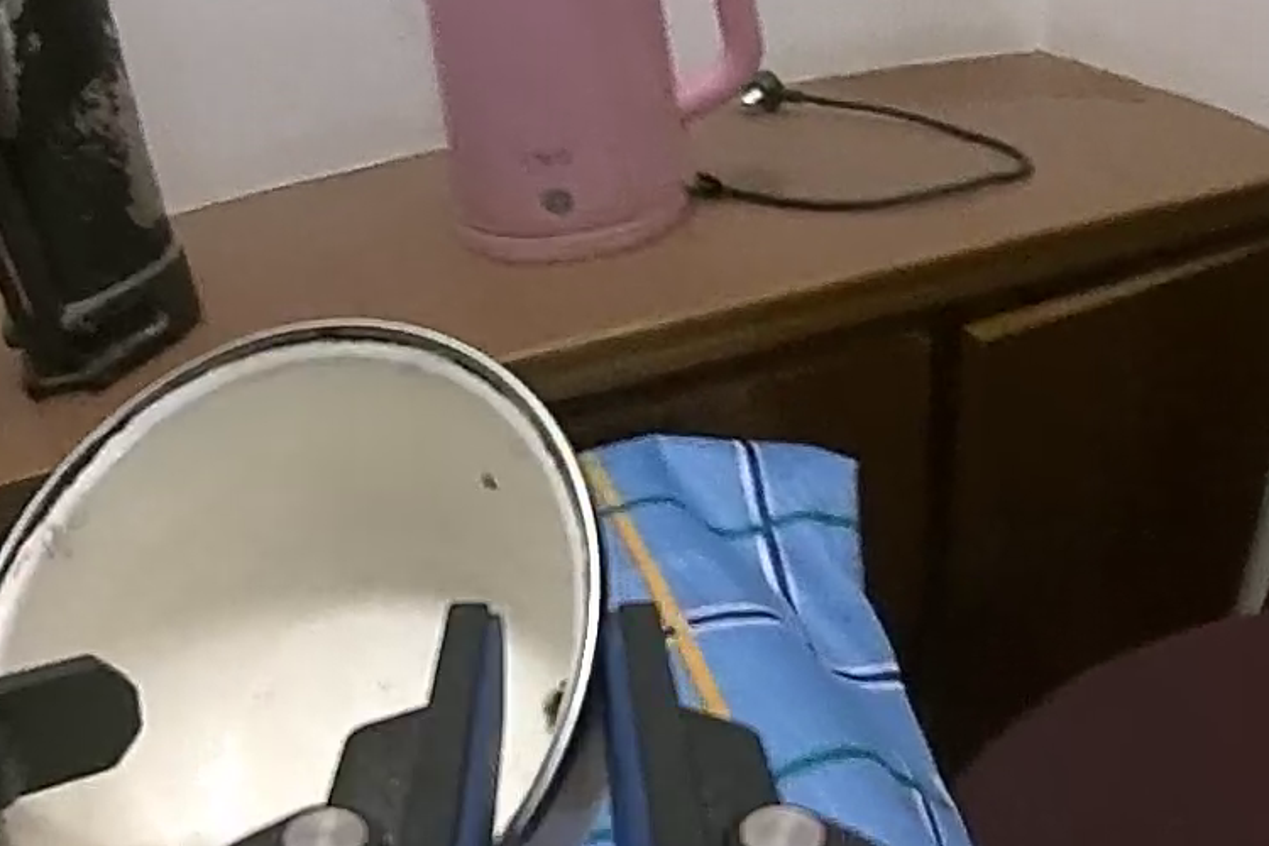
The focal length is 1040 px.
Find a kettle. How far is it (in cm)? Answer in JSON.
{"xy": [565, 107], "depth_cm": 55.3}
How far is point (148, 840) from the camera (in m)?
0.150
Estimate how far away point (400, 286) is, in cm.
59.2
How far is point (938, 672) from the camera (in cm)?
64.8
